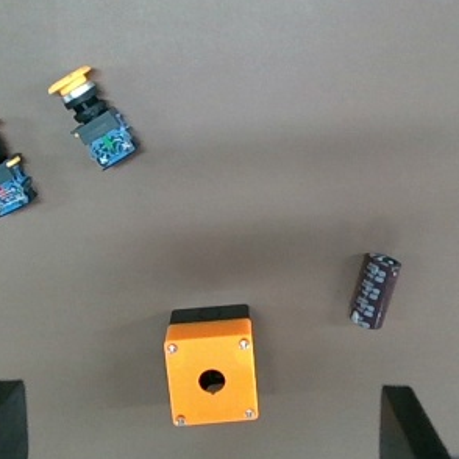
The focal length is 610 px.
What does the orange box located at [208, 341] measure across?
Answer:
7.0 centimetres
